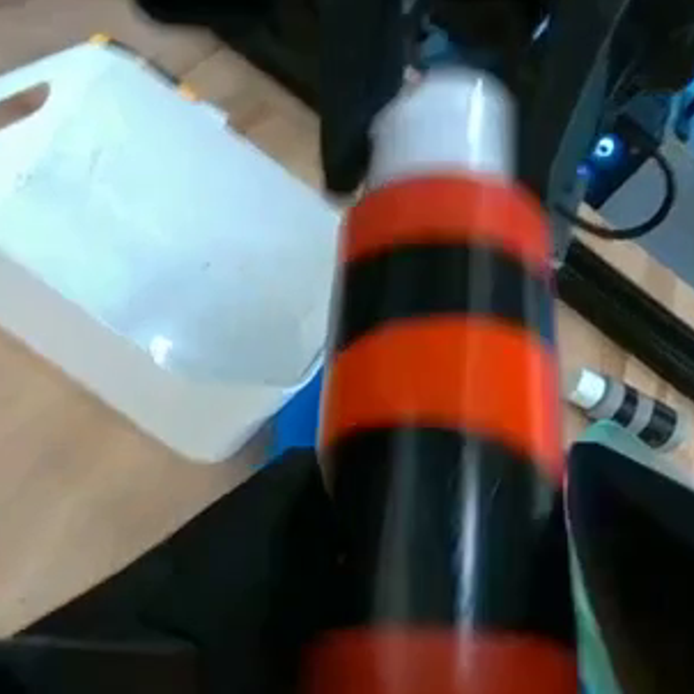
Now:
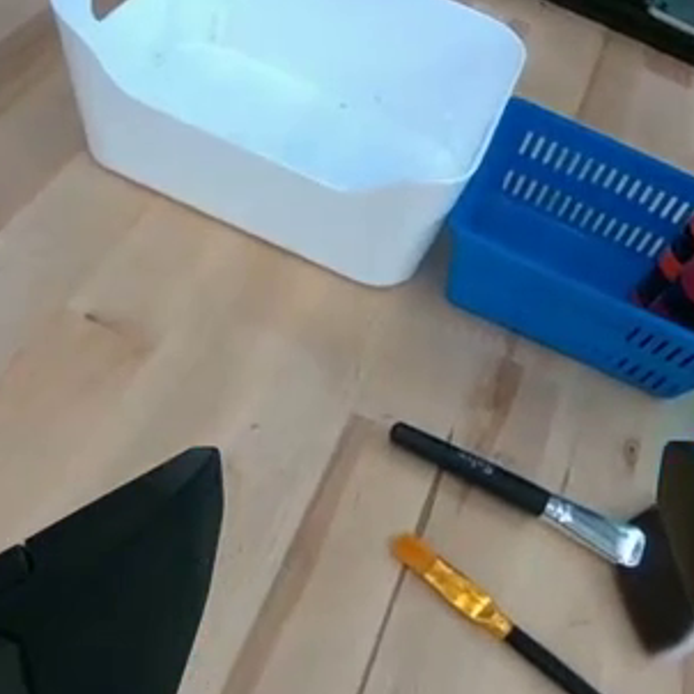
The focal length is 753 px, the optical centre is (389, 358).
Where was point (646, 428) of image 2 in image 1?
hidden
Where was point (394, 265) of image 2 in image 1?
[213, 447]
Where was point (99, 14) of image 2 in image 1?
out of view
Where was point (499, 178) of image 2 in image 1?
hidden
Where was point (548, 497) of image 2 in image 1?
out of view
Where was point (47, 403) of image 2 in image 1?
out of view
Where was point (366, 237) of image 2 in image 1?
[191, 419]
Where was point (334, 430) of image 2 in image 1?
hidden
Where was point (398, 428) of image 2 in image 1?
hidden
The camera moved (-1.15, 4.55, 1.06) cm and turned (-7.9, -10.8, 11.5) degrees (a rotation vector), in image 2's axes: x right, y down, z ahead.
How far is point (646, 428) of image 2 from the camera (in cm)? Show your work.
Match in image 1: hidden, so can't triangulate
Estimated depth ~ 36.3 cm
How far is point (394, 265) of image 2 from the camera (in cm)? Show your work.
Match in image 1: (213, 447)
Lens distortion: small
With the camera's turn undone = (213, 447) rotated by (7.9, 10.8, -11.5) degrees = (368, 360)
Shift in y = 360 - 265 = 95 px
Pixels from centre = 360 - 358 = 2 px
Depth = (focal length * move down - pixels from centre * move ahead) / shift = (753 * 4.55 - 2 * 1.06) / 95 = (3426.15 - 2.12) / 95 = 3424.03 / 95 = 36.0 cm
